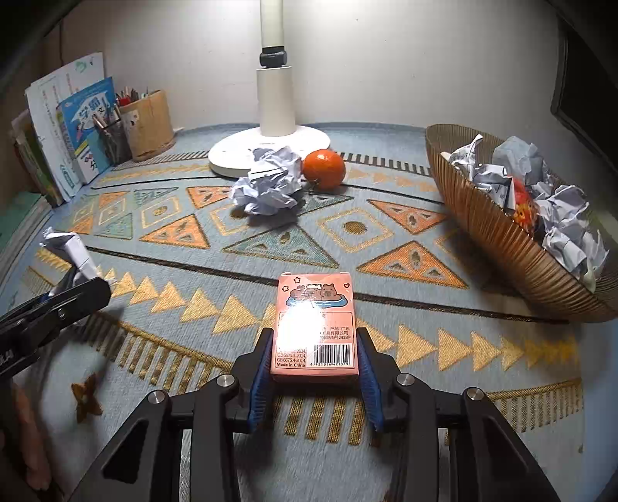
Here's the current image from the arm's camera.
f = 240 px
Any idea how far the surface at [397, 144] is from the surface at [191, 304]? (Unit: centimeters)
34.5
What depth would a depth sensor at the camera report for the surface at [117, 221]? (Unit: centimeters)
20.8
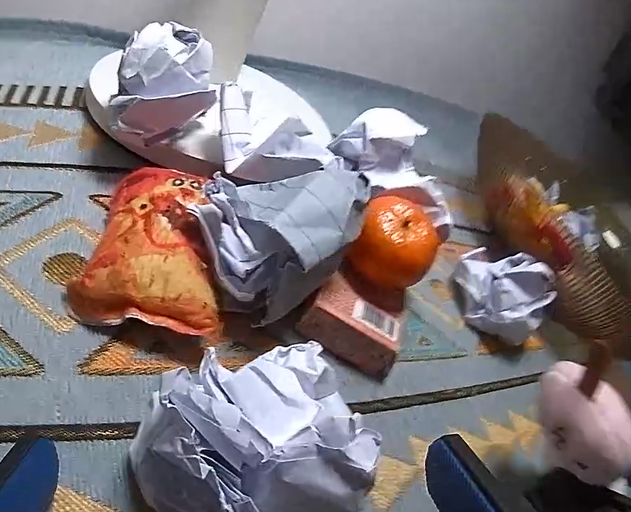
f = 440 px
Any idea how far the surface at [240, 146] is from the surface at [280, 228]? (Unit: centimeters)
6.8
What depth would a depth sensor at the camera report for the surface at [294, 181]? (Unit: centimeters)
15.7
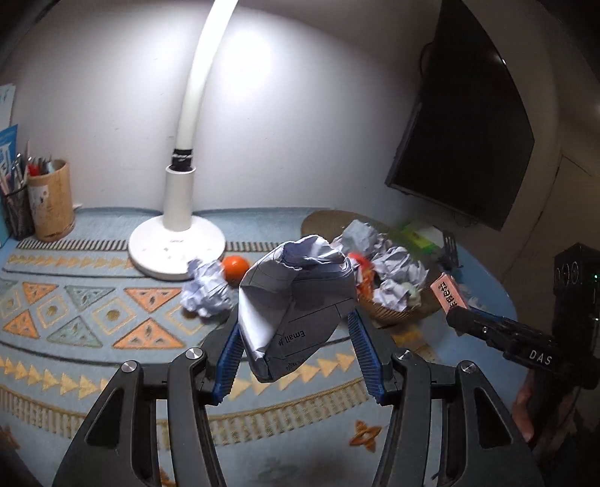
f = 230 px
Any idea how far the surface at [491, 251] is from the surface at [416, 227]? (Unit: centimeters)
85.0
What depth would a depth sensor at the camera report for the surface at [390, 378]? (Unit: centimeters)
6.8
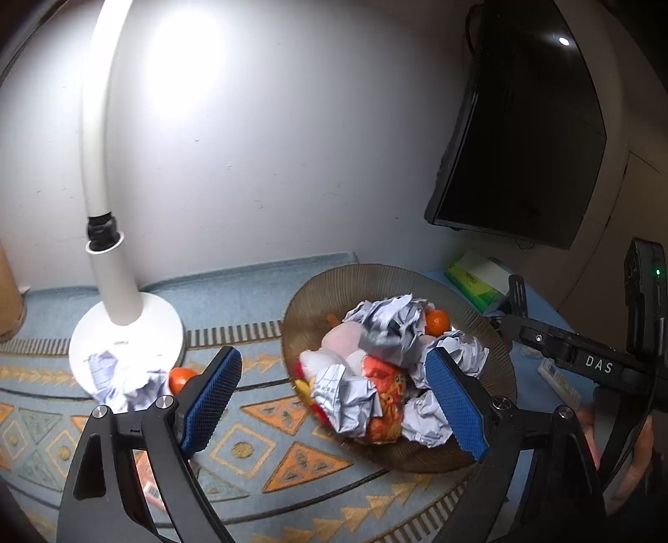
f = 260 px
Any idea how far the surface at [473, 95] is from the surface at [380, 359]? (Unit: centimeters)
30.0
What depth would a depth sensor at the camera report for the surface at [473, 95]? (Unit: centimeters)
19.8
